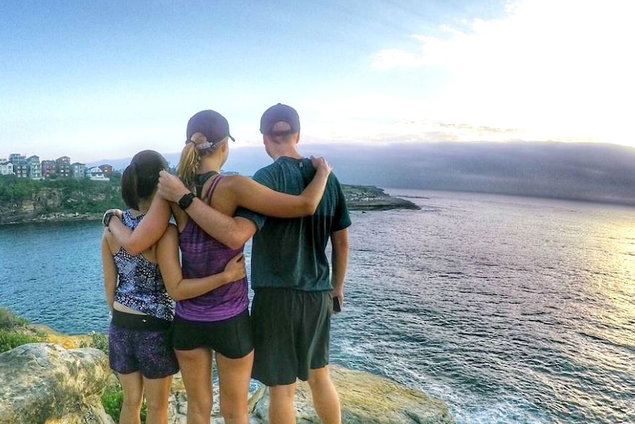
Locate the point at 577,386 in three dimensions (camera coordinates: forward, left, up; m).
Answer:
(19.57, -11.82, -7.92)

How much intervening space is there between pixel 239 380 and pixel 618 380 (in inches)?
946

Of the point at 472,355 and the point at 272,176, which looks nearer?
the point at 272,176

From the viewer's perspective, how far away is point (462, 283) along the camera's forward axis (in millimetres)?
41789

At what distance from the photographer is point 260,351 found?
352 centimetres

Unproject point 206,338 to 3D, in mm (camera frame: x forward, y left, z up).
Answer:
(3188, 820, -936)

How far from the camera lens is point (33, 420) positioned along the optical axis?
5616 mm

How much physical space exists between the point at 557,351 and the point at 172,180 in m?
27.3

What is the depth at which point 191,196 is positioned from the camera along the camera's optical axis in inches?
116

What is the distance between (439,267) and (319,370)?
4776 cm

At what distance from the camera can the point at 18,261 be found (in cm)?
5183

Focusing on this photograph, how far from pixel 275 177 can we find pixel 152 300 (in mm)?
1391

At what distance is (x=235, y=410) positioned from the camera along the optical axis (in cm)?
338

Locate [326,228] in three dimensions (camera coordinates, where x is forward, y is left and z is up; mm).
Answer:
(3652, -75, -140)

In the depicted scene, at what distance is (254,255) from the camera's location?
3.67 m

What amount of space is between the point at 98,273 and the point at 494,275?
1665 inches

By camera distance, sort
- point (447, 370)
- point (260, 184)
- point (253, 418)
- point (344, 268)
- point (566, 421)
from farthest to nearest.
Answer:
point (447, 370) > point (566, 421) > point (253, 418) > point (344, 268) > point (260, 184)

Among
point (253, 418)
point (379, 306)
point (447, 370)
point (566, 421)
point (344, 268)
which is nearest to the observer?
point (344, 268)

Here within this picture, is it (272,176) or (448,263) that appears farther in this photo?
(448,263)

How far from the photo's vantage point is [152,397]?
3.55m

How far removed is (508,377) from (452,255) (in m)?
39.3

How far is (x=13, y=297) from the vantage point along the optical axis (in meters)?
37.1
